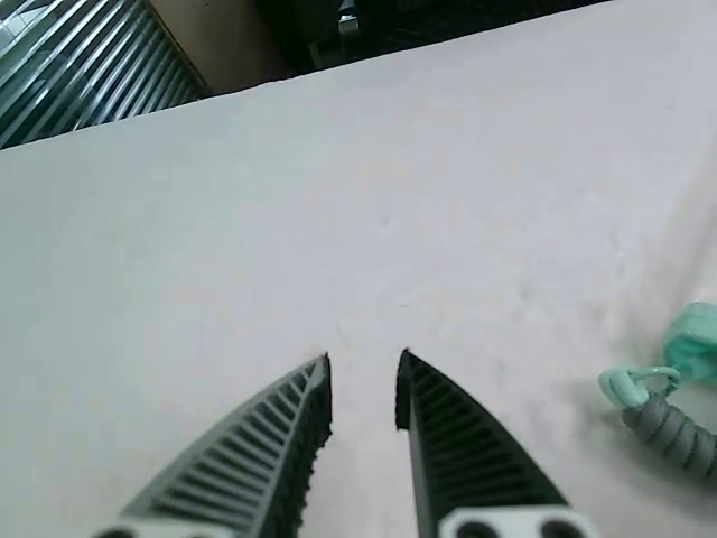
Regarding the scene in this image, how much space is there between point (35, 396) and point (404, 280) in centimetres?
19.4

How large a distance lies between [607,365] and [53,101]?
722mm

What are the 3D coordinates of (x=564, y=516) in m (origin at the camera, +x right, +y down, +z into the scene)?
(0.032, 0.038, 0.078)

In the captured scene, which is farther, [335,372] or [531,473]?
[335,372]

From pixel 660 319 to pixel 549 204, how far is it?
0.078 meters

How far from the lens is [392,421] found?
201mm

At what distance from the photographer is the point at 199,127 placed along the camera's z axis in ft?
1.240

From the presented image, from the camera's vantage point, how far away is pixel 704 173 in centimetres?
24.2

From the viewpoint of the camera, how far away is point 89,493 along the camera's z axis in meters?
0.214

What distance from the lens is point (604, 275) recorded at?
0.220 m

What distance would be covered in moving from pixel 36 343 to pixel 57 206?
0.399ft

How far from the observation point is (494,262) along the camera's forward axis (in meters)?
0.238

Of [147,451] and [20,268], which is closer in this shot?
[147,451]

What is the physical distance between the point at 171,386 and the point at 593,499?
181mm

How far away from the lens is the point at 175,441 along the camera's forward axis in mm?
219

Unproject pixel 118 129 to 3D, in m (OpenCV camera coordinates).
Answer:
(-0.191, -0.112, 0.402)

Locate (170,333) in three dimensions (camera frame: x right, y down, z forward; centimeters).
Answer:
(-9.6, 3.2, 25.9)

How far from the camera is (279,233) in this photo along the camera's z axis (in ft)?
0.942

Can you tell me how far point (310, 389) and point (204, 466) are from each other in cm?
3.1

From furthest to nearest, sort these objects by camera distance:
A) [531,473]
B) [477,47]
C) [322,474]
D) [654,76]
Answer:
[477,47] > [654,76] > [322,474] > [531,473]

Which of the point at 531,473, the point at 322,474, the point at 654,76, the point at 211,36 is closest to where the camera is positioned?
the point at 531,473

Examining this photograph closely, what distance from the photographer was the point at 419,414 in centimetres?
10.9

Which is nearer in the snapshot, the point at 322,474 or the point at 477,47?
the point at 322,474
